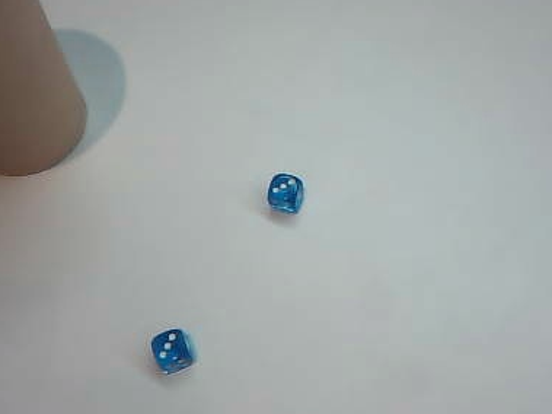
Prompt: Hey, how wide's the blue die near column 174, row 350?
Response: Around 1.4 centimeters.

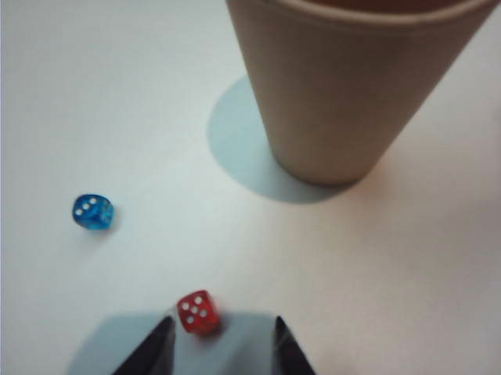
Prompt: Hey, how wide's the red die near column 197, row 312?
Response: Around 1.2 centimeters.

